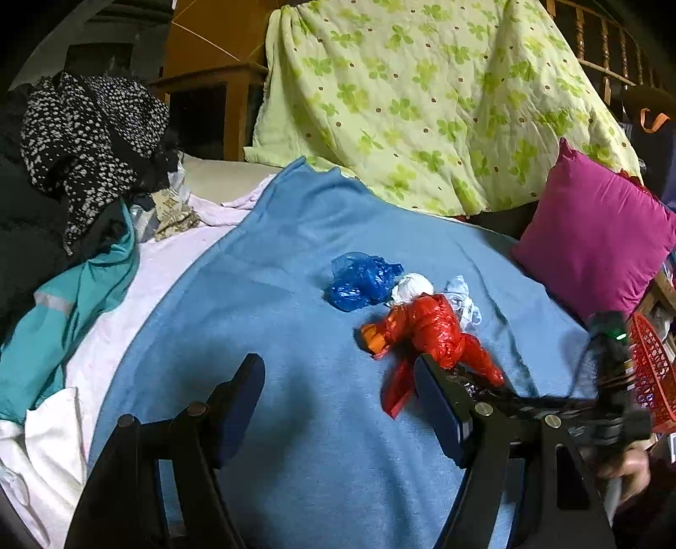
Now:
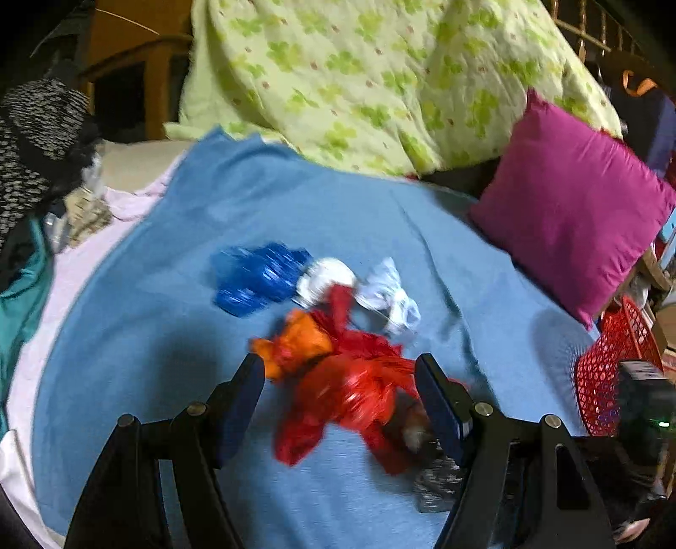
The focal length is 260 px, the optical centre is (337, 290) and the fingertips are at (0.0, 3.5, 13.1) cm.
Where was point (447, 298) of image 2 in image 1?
[497, 311]
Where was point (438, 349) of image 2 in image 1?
[492, 345]
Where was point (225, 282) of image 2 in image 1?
[338, 280]
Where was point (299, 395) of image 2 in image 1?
[399, 367]
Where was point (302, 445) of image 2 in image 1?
[403, 401]
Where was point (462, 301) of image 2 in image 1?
[508, 314]
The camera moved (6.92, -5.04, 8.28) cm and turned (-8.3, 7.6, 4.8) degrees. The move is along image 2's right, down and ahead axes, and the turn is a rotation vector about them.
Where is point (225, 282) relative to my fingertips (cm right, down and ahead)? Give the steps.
In image 1: (338, 280)
Lens distortion: too large to triangulate
Depth by eye ≈ 23.5 cm
Right of the camera ≈ -10.9 cm
Down from the camera ≈ -0.8 cm
Offset = (right, down, depth) - fingertips = (-10.9, -0.8, 23.5) - (0.0, 3.5, 13.1) = (-10.9, -4.3, 10.4) cm
Between the fingers? no
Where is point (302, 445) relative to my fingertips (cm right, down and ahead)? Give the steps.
In image 1: (403, 401)
Lens distortion: too large to triangulate
Depth by eye ≈ 17.5 cm
Right of the camera ≈ -2.7 cm
Down from the camera ≈ 12.1 cm
Offset = (right, down, depth) - fingertips = (-2.7, 12.1, 17.5) - (0.0, 3.5, 13.1) = (-2.7, 8.6, 4.4) cm
Between the fingers? no
